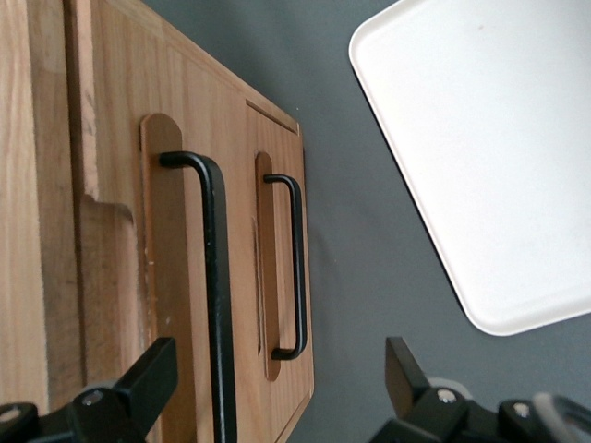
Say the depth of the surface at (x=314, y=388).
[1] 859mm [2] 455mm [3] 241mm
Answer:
2
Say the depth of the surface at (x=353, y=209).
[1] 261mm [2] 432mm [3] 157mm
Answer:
2
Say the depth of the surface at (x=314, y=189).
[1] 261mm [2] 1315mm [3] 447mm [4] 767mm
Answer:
3
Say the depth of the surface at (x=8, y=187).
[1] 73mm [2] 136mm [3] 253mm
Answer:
2
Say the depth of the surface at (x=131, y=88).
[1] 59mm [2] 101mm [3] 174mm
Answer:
3
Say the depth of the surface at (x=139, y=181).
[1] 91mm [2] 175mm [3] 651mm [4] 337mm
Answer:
2
